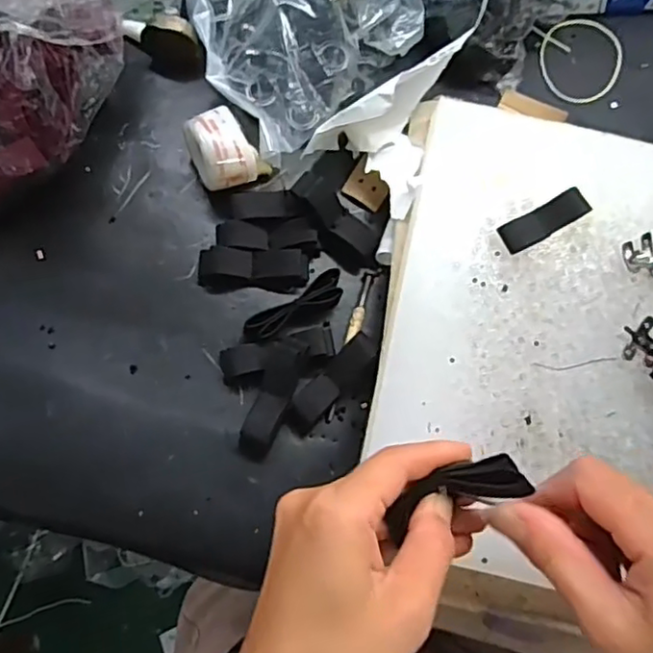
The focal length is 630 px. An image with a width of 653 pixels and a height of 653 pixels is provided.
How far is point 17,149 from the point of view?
1.106 feet

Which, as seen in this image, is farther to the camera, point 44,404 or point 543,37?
point 543,37

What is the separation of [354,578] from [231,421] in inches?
6.15

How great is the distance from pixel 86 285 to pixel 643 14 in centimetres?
43.3

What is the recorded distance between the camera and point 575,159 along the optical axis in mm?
384

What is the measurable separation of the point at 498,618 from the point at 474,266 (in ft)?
0.614

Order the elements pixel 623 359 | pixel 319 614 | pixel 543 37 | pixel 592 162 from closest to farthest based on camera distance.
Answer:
pixel 319 614
pixel 623 359
pixel 592 162
pixel 543 37

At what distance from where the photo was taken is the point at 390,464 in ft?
0.833

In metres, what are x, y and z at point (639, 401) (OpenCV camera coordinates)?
(0.168, 0.040, 0.346)

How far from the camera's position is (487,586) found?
0.333 meters

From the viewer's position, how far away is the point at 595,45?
1.494 feet

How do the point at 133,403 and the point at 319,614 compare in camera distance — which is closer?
the point at 319,614

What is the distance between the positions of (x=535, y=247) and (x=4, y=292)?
311 millimetres

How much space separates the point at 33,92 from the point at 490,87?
0.303 m

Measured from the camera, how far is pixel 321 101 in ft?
1.266

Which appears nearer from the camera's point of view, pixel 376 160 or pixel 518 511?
pixel 518 511

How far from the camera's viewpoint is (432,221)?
36.3cm

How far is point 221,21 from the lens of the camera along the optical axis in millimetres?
396

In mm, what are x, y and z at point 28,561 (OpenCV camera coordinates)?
(-454, 355, 942)

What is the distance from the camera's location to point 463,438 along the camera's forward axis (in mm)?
330

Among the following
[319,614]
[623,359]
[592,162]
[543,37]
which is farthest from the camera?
[543,37]

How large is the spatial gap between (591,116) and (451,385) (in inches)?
9.46

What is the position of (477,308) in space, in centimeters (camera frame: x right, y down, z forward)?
(8.2, -1.0, 34.8)
